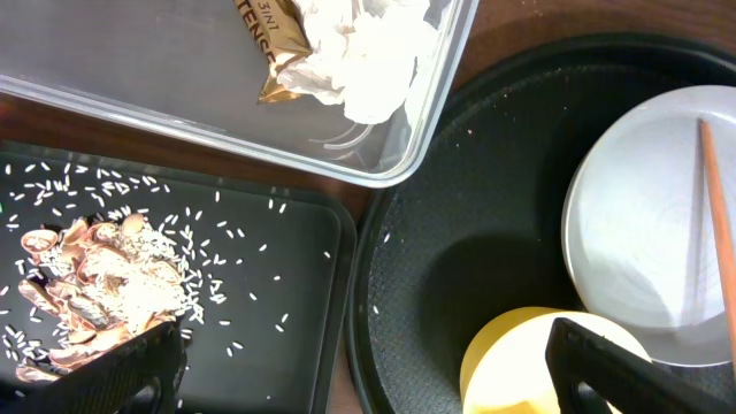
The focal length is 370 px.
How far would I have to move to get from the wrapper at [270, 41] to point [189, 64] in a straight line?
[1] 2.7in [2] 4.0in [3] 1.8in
1
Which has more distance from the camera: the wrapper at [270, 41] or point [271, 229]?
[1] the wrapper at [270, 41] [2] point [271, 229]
2
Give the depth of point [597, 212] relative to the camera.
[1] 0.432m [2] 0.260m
2
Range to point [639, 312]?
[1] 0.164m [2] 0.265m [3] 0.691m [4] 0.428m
2
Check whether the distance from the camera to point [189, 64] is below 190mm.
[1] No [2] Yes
1
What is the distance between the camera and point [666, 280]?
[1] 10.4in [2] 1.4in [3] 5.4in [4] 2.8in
1
